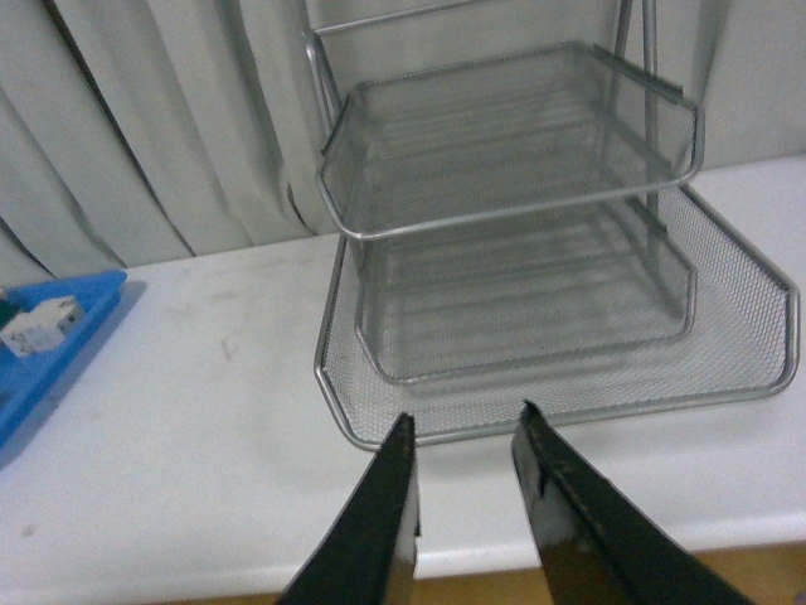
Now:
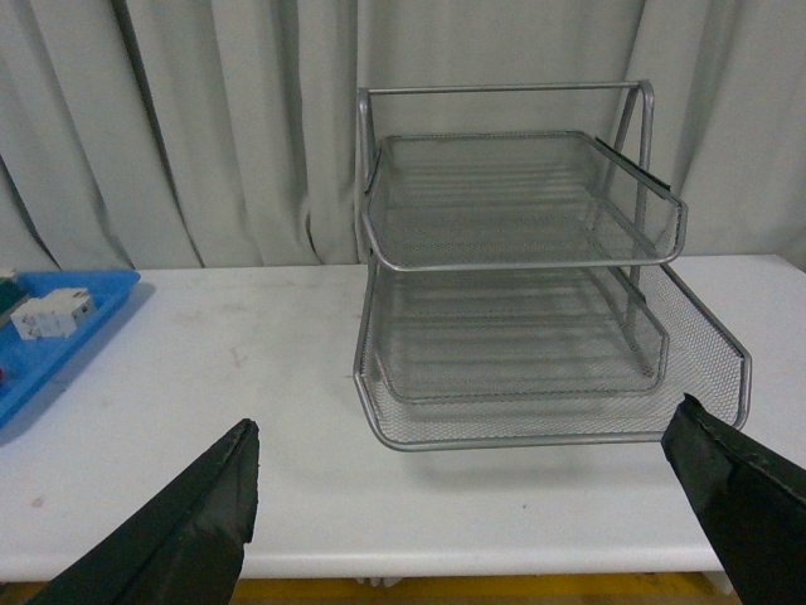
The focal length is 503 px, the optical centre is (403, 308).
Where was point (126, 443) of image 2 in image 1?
[116, 456]
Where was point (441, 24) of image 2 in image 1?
out of view
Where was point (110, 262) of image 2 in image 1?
[101, 264]
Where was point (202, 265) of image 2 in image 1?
[192, 254]
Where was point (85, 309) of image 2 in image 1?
[71, 318]
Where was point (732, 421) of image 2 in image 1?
[777, 373]
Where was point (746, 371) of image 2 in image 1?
[792, 308]
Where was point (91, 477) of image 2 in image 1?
[81, 497]
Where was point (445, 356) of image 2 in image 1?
[446, 321]
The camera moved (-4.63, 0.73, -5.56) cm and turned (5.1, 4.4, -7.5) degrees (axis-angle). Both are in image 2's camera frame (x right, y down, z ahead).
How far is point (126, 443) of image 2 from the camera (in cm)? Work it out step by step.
In image 1: (116, 456)
Lens distortion: small
With the camera's turn undone = (116, 456) rotated by (-5.1, -4.4, 7.5) degrees = (31, 470)
Disparity in x = 31 - 126 = -95 px
Pixels from centre = 31 - 403 = -372 px
Depth = (focal length · move right - pixels from centre · move ahead) / disparity = (503 · (-4.63) - (-372) · (-5.56)) / (-95) = (-2328.89 - 2068.32) / (-95) = -4397.21 / (-95) = 46.3 cm
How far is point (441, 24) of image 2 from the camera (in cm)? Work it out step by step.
In image 1: out of view, so can't triangulate
Depth by eye ≈ 58.1 cm
